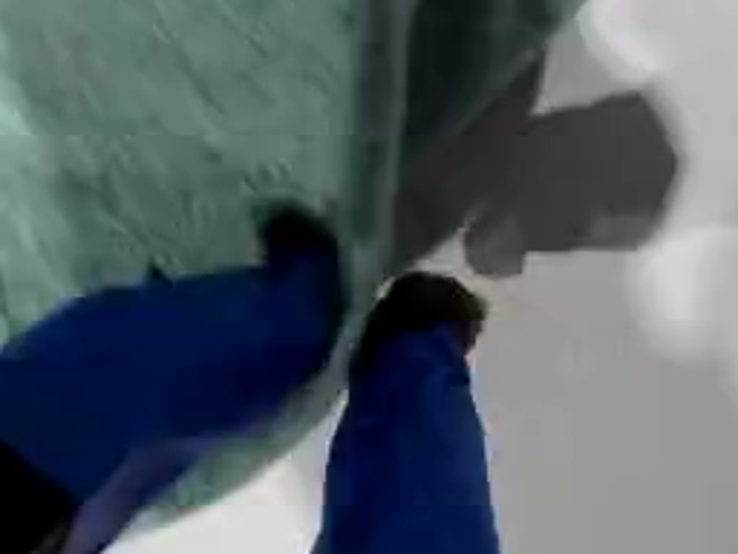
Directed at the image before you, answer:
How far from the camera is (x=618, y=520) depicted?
0.580 feet

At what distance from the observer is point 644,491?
173 mm

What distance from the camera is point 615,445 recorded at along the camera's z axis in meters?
0.17

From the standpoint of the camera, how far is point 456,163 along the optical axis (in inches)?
6.25

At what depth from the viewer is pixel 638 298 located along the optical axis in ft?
0.53

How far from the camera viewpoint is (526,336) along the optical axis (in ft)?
0.56

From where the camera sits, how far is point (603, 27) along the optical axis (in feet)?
0.49

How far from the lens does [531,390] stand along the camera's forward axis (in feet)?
0.57

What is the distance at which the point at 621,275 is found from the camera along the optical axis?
0.16m

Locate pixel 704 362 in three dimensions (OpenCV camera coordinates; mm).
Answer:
(38, 10, 162)
